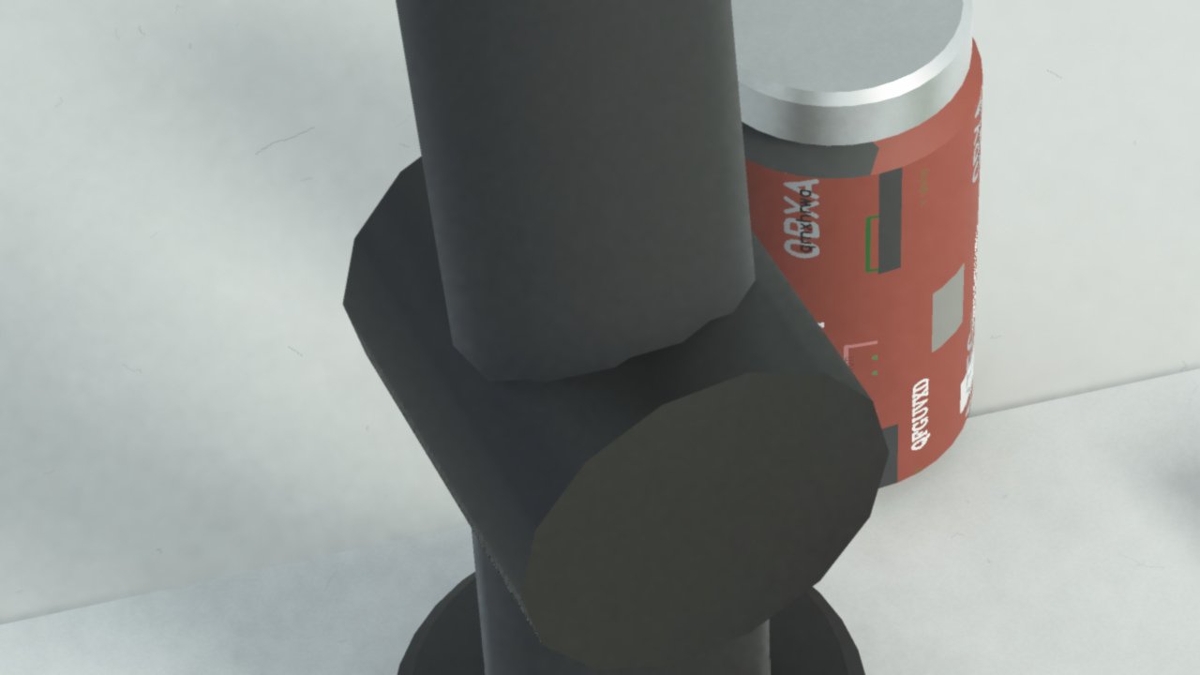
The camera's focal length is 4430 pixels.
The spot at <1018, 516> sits 968 millimeters from the camera.
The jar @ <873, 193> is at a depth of 898 millimeters.
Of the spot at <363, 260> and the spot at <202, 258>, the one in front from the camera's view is the spot at <363, 260>.
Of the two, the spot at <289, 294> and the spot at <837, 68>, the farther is the spot at <289, 294>.
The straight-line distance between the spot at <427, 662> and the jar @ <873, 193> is 132 millimeters.
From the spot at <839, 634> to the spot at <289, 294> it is 185 millimeters.
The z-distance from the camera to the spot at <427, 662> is 902 millimeters.
